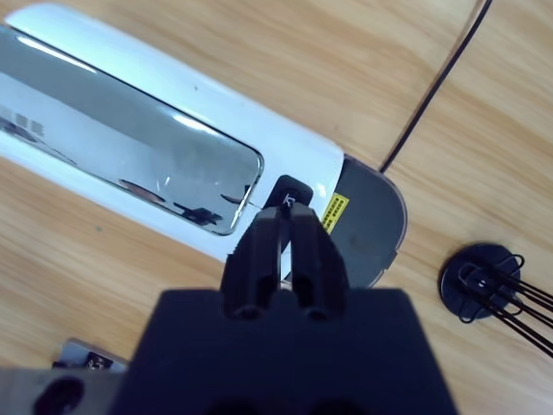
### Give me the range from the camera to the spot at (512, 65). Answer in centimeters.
33.9

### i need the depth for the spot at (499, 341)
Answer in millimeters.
395

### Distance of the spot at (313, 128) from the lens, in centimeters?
35.7

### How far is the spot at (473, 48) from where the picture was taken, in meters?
0.338

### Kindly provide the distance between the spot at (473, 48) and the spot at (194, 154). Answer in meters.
0.372

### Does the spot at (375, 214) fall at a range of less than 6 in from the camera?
no

